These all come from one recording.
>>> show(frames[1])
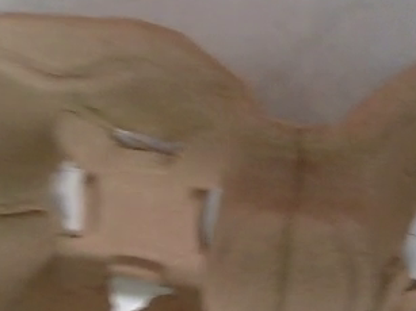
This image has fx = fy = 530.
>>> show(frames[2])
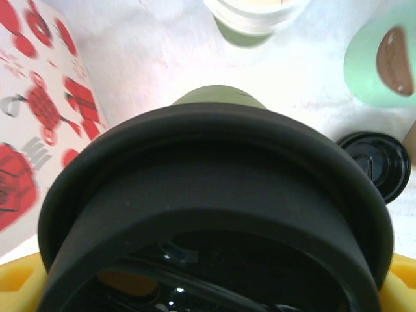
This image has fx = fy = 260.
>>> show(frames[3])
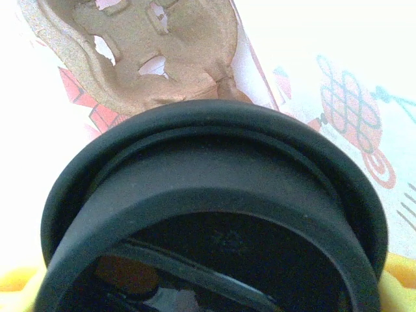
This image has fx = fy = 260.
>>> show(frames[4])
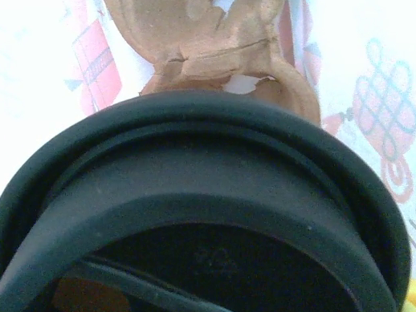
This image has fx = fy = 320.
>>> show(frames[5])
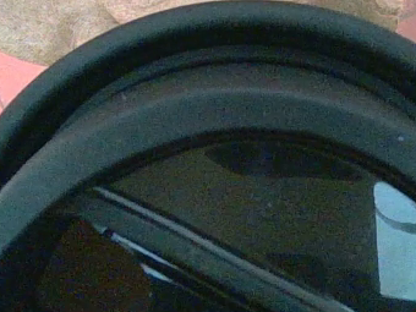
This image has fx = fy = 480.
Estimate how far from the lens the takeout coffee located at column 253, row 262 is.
0.066 metres
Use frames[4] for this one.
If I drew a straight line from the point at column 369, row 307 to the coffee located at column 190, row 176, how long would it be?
0.046 metres
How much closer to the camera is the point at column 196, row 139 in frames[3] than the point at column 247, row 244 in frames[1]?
0.039 metres
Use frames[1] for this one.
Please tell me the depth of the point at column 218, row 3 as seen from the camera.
0.155 metres
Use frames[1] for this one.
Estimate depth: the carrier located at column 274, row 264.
0.111 metres
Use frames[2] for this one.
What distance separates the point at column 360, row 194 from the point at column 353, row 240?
0.011 metres
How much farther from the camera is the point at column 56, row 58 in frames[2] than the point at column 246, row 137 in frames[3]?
0.190 metres
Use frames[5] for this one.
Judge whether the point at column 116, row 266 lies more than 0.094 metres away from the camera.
No
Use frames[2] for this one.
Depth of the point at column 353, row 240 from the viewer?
0.061 metres
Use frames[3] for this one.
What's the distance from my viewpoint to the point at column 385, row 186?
0.230 metres
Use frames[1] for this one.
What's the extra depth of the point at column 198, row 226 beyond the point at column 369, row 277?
0.055 metres
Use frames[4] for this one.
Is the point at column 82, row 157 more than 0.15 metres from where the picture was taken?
No
